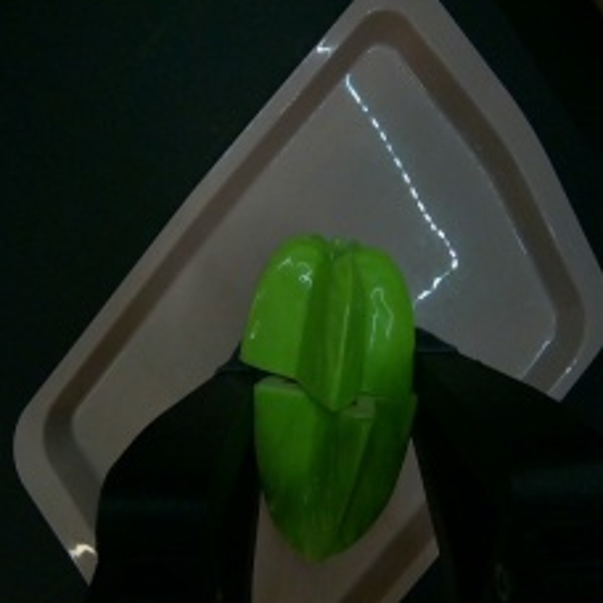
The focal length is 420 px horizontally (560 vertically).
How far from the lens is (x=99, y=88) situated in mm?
160

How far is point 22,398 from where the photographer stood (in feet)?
0.529

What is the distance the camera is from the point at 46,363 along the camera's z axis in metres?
0.161

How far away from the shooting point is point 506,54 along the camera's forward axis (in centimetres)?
16.4

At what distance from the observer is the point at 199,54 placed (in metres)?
0.161

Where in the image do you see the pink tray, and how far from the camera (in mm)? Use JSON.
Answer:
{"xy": [421, 149], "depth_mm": 164}

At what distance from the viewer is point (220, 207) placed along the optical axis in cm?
16.0

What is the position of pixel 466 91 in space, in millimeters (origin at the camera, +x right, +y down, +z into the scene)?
(64, -61, 157)

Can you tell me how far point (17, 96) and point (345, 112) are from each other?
0.412ft

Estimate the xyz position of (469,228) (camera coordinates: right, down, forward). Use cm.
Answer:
(6.8, -2.2, 16.6)

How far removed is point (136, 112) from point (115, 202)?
0.027 m

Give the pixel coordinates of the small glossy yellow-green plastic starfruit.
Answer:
(326, 387)

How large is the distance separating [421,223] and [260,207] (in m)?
0.064

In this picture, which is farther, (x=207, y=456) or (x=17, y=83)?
(x=17, y=83)

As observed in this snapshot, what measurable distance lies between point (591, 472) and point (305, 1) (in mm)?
151

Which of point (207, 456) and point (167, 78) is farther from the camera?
point (167, 78)

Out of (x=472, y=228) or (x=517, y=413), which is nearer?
(x=517, y=413)

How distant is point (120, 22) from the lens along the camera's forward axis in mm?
160

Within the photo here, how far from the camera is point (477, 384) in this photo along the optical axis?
3.74 inches
